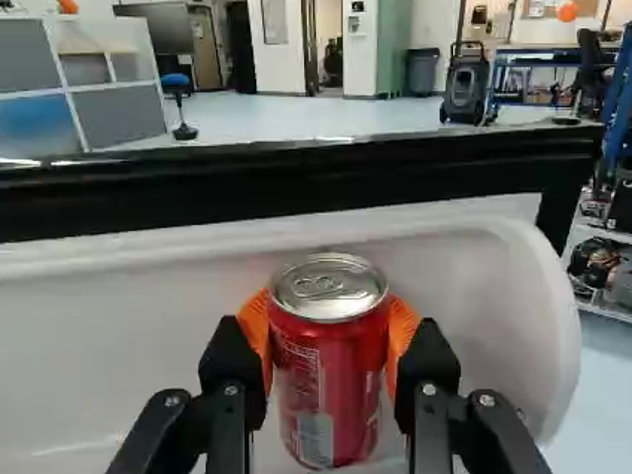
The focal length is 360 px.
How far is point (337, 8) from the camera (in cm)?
690.0
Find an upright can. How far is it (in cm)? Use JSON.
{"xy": [330, 385], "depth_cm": 15.3}
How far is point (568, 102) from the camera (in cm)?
386.6
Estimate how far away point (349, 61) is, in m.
7.00
